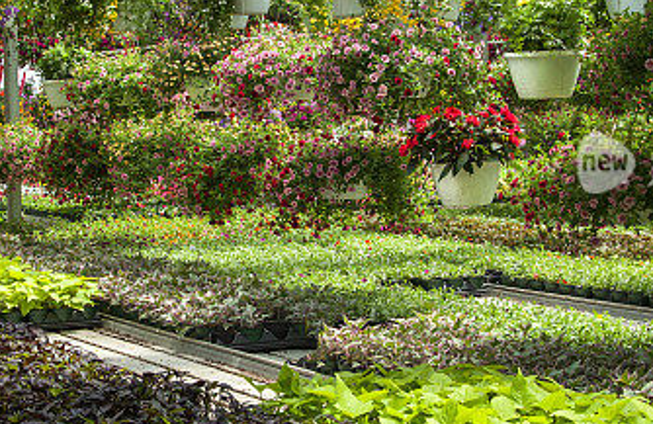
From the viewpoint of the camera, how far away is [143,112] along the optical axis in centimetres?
862

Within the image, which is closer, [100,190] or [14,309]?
[14,309]

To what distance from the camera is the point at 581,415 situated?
3.27 m

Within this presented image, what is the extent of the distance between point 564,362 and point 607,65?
412 centimetres

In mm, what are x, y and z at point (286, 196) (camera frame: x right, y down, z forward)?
(-244, -95, 7292)

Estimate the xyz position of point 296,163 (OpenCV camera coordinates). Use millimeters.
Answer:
(-183, -291, 7210)

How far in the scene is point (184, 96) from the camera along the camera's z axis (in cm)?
868

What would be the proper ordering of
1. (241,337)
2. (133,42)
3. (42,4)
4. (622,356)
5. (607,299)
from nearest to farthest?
(622,356) → (241,337) → (607,299) → (42,4) → (133,42)

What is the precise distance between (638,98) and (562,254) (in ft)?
3.59

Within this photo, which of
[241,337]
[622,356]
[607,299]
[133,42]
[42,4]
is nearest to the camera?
[622,356]

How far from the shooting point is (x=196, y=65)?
8930 millimetres

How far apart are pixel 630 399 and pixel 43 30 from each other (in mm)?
6287

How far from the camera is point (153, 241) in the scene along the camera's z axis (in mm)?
8011

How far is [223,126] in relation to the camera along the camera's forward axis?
811 centimetres

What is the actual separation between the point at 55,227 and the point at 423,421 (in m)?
5.93

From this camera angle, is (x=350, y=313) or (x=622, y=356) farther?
(x=350, y=313)

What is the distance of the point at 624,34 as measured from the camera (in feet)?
25.7

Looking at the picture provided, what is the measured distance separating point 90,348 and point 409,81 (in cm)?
317

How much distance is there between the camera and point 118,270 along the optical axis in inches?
256

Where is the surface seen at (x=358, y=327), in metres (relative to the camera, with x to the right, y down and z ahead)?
(0.12, 0.46, 4.87)

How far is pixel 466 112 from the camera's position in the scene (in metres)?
7.22

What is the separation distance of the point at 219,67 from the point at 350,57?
101 centimetres
